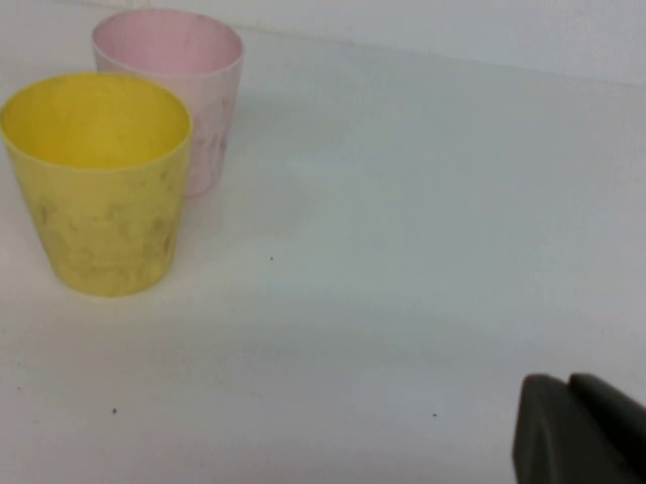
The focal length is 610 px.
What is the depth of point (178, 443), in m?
0.249
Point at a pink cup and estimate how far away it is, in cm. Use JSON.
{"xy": [187, 85], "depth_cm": 29.7}
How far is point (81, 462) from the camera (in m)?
0.237
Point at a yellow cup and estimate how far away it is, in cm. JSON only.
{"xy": [102, 186], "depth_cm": 23.8}
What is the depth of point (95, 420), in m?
0.250
